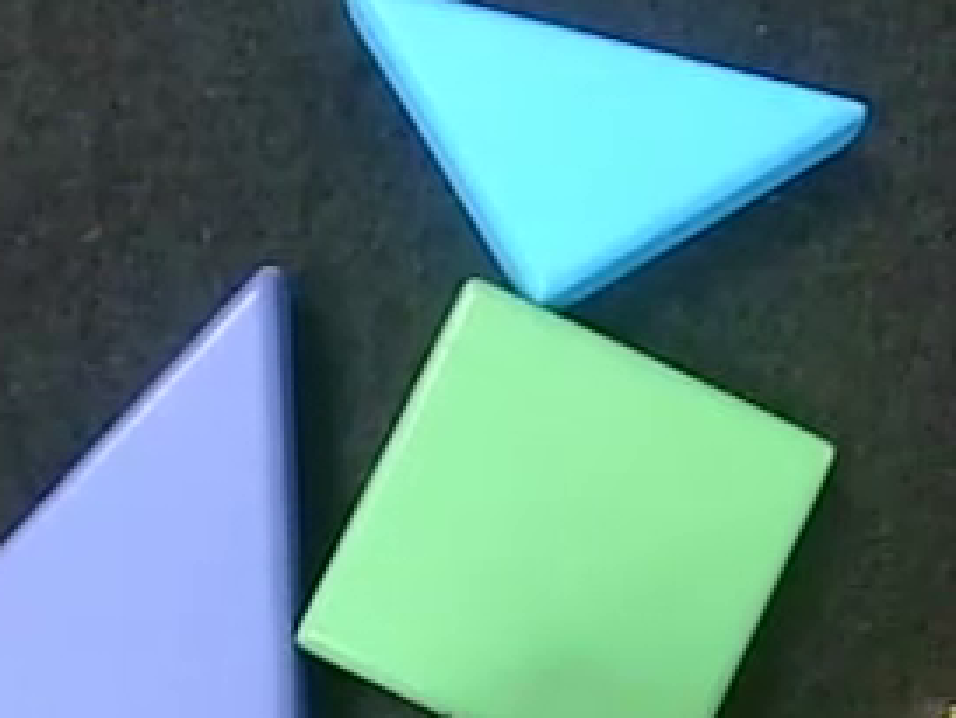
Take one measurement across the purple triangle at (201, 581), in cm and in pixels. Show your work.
Actual size ≈ 2.6 cm
Edges: (75, 462), (299, 673)
Size in the image = √((299 - 75)² + (673 - 462)²) = 308 px
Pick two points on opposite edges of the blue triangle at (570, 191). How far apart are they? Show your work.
Actual size ≈ 2.3 cm
Edges: (543, 301), (608, 39)
Size in the image = √((608 - 543)² + (301 - 39)²) = 270 px
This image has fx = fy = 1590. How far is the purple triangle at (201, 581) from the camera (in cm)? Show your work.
Distance = focal length · actual size / size in the image = 1590 · 2.6 / 308 = 13.4 cm
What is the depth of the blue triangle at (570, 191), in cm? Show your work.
Distance = focal length · actual size / size in the image = 1590 · 2.3 / 270 = 13.5 cm
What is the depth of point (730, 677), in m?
0.132
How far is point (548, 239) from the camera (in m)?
0.135
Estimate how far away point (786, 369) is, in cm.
14.3
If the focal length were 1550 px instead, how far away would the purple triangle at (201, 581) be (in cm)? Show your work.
Distance = focal length · actual size / size in the image = 1550 · 2.6 / 308 = 13.1 cm
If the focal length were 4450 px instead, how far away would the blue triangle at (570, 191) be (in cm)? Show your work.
Distance = focal length · actual size / size in the image = 4450 · 2.3 / 270 = 37.9 cm
